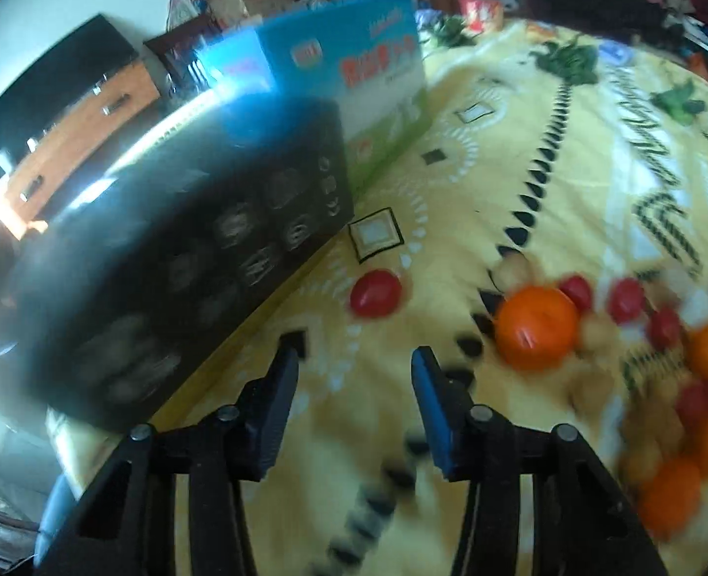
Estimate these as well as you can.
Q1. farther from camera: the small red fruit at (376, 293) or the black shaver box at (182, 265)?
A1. The small red fruit

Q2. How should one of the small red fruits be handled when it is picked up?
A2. Gently, to avoid crushing it.

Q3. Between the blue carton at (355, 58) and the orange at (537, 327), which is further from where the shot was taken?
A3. The blue carton

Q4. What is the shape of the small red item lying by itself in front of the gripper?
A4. It has a rounded, oval shape.

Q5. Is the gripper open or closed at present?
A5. It is open.

